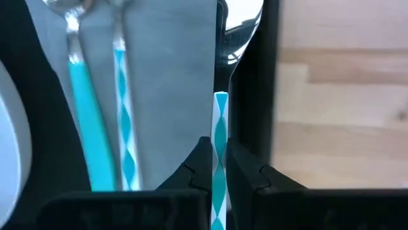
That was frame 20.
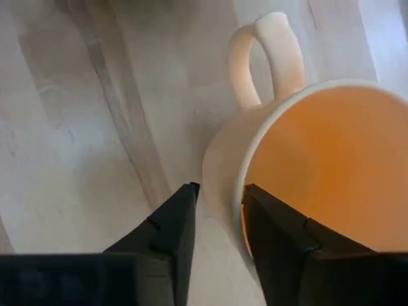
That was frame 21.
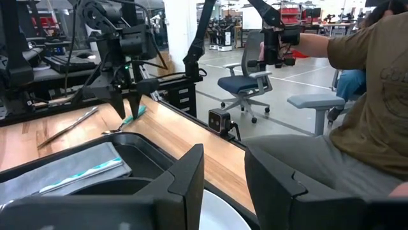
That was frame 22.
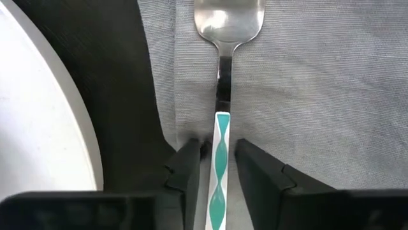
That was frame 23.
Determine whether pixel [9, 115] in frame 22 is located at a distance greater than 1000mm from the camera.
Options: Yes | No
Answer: No
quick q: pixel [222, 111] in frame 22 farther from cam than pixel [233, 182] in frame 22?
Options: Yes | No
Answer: Yes
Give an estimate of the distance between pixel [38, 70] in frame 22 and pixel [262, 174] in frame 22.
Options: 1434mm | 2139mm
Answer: 1434mm
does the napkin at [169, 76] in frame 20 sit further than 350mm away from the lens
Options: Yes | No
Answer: No
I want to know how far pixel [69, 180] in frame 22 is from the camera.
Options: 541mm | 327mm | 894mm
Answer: 327mm
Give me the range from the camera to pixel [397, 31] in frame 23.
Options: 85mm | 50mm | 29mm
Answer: 85mm
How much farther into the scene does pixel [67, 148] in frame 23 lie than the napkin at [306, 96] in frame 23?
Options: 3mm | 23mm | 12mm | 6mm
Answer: 23mm
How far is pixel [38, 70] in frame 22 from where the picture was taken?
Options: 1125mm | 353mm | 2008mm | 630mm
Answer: 1125mm
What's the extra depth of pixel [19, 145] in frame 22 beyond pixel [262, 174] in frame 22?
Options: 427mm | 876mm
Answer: 427mm
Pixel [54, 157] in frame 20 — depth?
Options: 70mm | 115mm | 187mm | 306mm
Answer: 187mm
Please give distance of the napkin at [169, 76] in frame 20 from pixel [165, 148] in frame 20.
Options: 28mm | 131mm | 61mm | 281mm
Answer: 61mm
